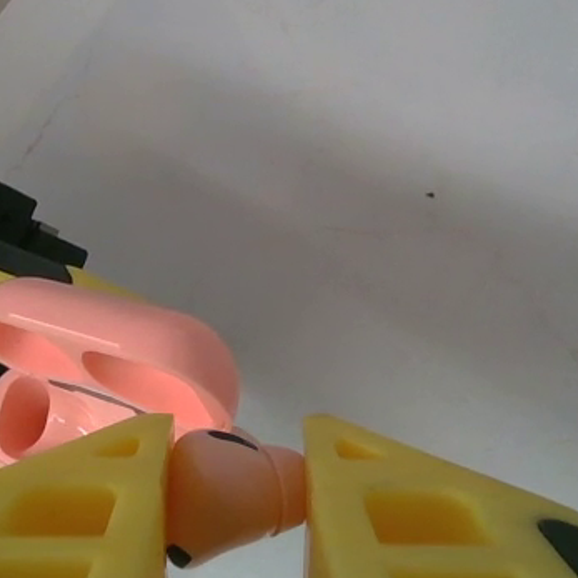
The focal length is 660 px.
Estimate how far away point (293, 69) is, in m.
0.359
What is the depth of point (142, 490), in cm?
6.8
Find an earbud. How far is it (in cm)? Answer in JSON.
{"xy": [230, 488], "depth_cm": 8.2}
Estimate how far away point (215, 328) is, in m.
0.307
